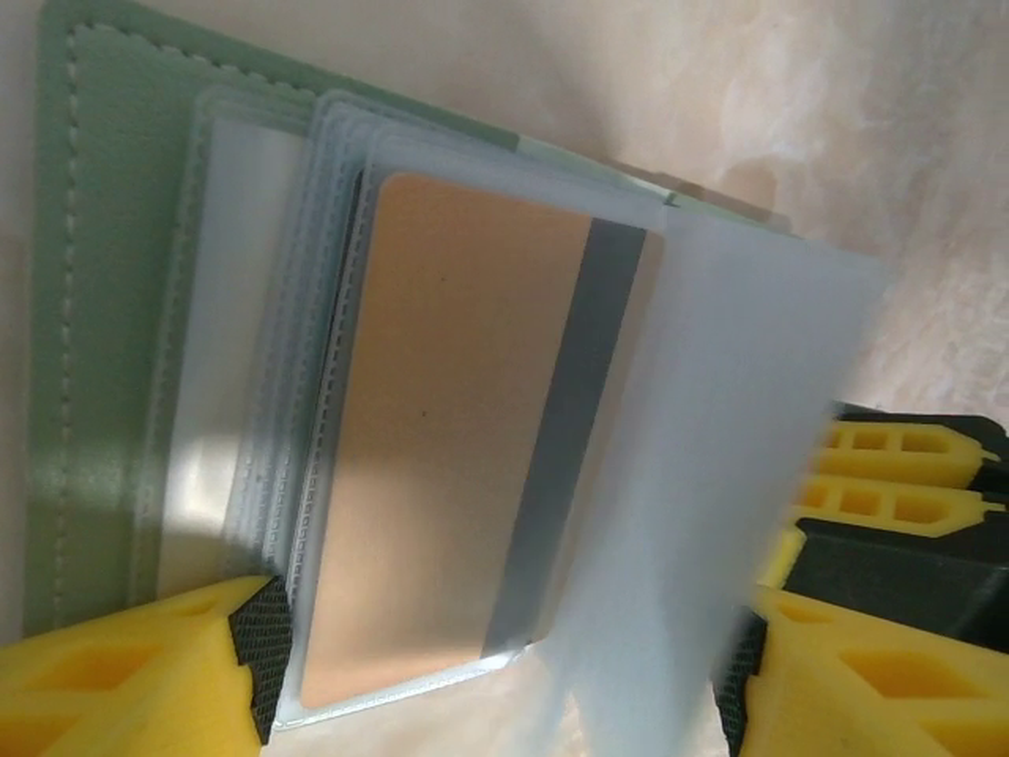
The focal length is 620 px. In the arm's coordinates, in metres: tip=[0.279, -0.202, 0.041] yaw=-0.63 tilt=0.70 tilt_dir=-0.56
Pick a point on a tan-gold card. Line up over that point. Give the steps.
Tan-gold card: at (450, 458)
Where the gripper would land: (429, 548)
Gap right in the picture ≈ 0.005 m
Gap up in the picture ≈ 0.017 m
Picture right, in the arm's axes = (cos(yaw), sin(yaw)) = (cos(-0.63), sin(-0.63)) = (0.808, -0.589)
Picture up, in the arm's axes = (-sin(yaw), cos(yaw)) = (0.589, 0.808)
Move = gap right * picture right + gap up * picture up = 0.005 * (0.808, -0.589) + 0.017 * (0.589, 0.808) = (0.014, 0.011) m
Target = tip + move = (0.279, -0.202) + (0.014, 0.011) = (0.293, -0.191) m
Length of the move = sqrt(0.014^2 + 0.011^2) = 0.018 m
Lined up before moving (within 0.02 m)? 0.018 < 0.02, so yes
